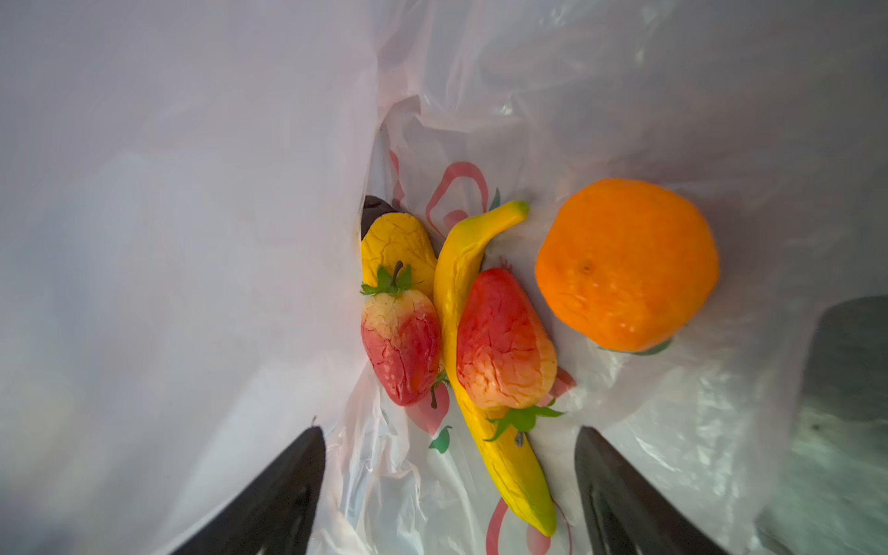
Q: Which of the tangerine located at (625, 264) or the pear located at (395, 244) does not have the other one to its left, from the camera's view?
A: the pear
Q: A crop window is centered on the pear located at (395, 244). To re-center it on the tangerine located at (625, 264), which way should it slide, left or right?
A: right
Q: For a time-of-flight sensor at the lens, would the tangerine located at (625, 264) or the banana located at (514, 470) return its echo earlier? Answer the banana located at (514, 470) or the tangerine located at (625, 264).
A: the tangerine
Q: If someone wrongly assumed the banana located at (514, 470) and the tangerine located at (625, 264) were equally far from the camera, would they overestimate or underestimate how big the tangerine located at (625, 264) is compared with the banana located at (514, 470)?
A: overestimate
